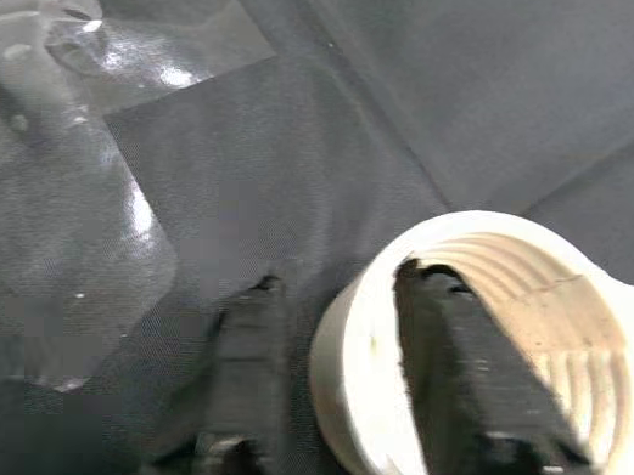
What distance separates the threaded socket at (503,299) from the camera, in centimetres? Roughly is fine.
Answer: The range from the camera to the threaded socket at (503,299) is 16 cm.
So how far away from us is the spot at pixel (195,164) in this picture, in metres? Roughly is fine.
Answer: Measured from the camera, the spot at pixel (195,164) is 0.15 m away.
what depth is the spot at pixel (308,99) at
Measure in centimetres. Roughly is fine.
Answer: The depth of the spot at pixel (308,99) is 17 cm.
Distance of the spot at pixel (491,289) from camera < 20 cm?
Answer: yep
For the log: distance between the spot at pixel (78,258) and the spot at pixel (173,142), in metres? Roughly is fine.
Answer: The real-world distance between the spot at pixel (78,258) and the spot at pixel (173,142) is approximately 0.05 m.
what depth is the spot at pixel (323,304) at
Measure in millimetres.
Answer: From the lens, the spot at pixel (323,304) is about 151 mm away.
